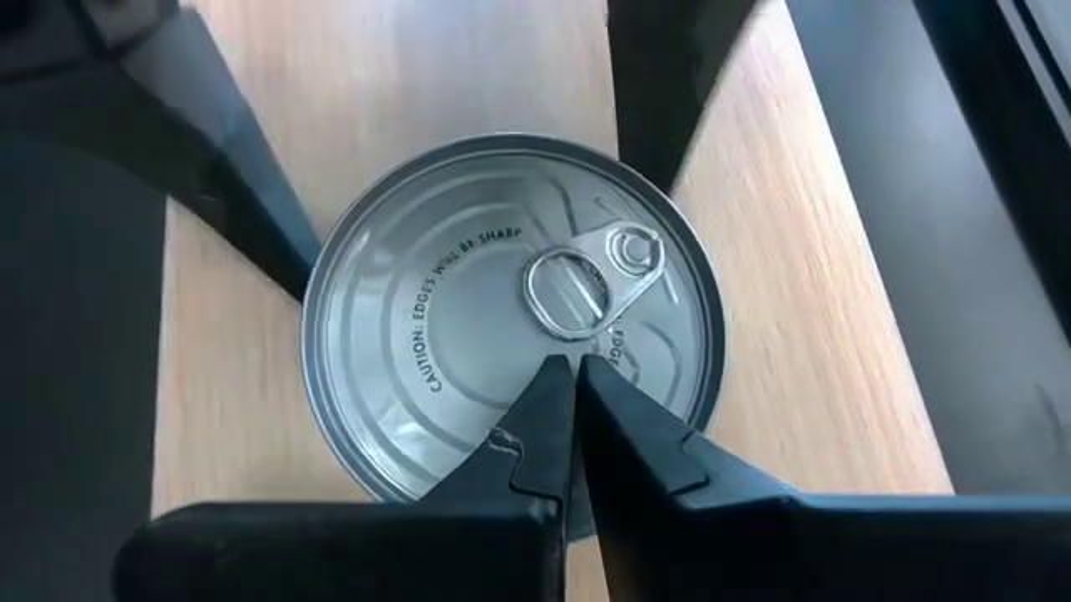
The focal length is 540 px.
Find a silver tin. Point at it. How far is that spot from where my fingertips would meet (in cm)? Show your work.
Where the fingertips would meet: at (587, 394), depth ≈ 10.9 cm
Silver tin: at (425, 340), depth ≈ 10.6 cm
Ahead = object depth - fingertip depth = 10.6 - 10.9 = -0.3 cm
Right of the fingertips ≈ -3.2 cm
Down from the fingertips ≈ -1.1 cm
Straight-line distance = sqrt(ahead^2 + right^2 + down^2) = sqrt((-0.3)^2 + (-3.2)^2 + (-1.1)^2) = 3.4 cm
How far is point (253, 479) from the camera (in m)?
0.12
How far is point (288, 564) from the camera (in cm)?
3.4
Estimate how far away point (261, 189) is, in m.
0.11
